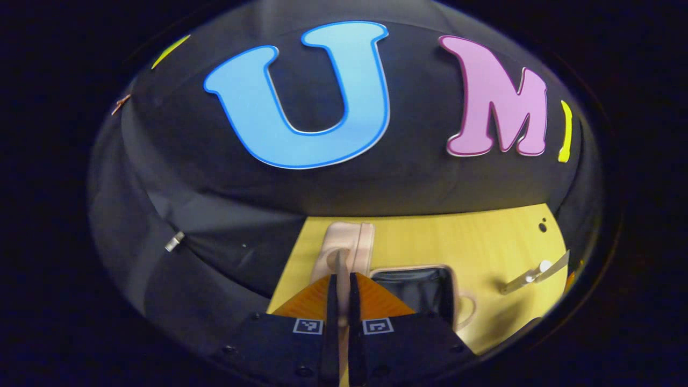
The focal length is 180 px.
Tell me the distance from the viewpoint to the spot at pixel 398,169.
About 33.9 cm.
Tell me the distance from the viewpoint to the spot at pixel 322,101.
About 23.8 cm.
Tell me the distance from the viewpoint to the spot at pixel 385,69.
About 19.1 cm.
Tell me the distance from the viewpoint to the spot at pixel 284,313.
About 6.4 cm.
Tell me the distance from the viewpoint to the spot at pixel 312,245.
About 55.0 cm.
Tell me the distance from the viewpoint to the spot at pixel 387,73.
About 19.6 cm.
